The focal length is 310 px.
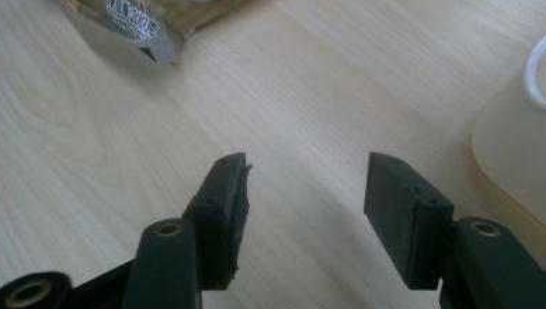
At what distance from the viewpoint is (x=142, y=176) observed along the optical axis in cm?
14.6

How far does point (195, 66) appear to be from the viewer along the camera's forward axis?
166mm

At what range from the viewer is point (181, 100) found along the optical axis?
159 millimetres

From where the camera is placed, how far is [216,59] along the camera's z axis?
166mm

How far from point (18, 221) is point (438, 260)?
173mm

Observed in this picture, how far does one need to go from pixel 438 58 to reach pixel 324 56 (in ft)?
0.190

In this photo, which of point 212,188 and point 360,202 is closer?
point 212,188

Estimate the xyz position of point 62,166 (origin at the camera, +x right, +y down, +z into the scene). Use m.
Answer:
(-0.104, 0.006, 0.151)

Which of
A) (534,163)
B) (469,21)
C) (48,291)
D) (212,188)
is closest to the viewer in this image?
(48,291)

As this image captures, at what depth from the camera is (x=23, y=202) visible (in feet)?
0.480

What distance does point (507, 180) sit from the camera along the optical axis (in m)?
0.121

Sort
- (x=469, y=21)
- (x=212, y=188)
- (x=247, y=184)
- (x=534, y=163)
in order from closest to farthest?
(x=212, y=188)
(x=534, y=163)
(x=247, y=184)
(x=469, y=21)

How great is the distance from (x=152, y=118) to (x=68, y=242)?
0.223 ft

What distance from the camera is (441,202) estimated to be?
0.069m

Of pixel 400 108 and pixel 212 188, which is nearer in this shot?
pixel 212 188

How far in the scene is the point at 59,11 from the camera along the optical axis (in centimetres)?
18.9

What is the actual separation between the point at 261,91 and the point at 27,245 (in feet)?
0.424

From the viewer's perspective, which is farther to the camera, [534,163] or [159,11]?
[159,11]

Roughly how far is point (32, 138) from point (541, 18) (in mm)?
272

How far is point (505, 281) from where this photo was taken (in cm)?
5.1

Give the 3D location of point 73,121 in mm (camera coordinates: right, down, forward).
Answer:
(-104, -17, 160)

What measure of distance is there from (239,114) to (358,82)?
0.062 meters

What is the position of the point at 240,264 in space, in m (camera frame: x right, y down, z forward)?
(-0.013, 0.046, 0.127)
